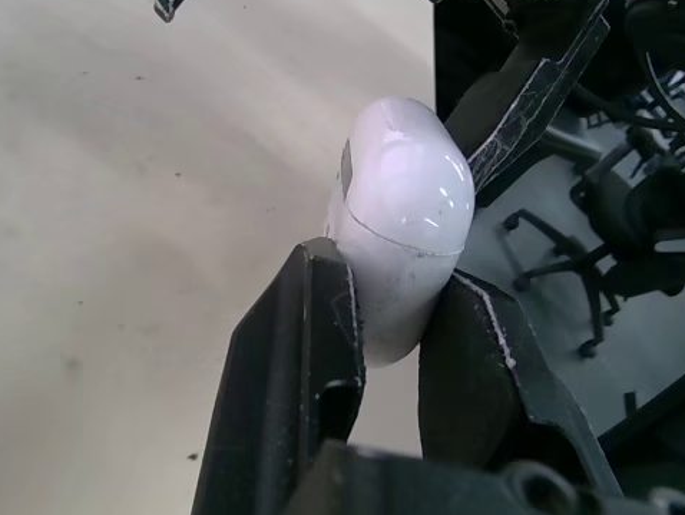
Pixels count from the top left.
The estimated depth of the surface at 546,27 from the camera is 0.125 metres.
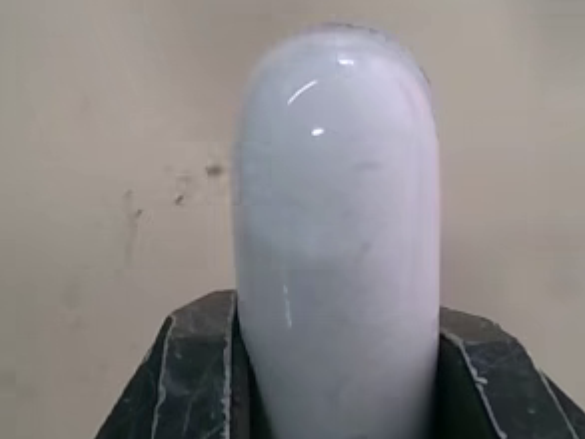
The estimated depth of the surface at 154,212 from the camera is 0.153 metres.
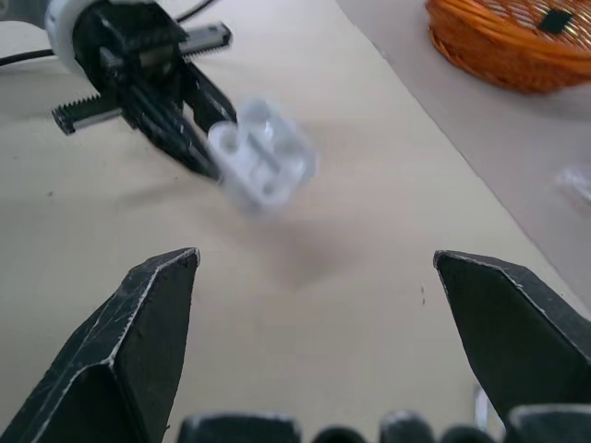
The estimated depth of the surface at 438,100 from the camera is 0.360 metres.
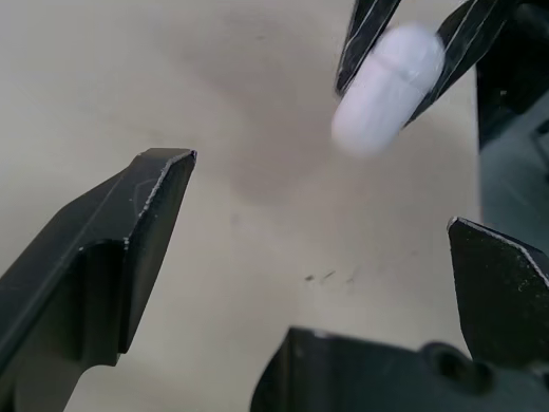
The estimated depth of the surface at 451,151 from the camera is 0.210 metres.
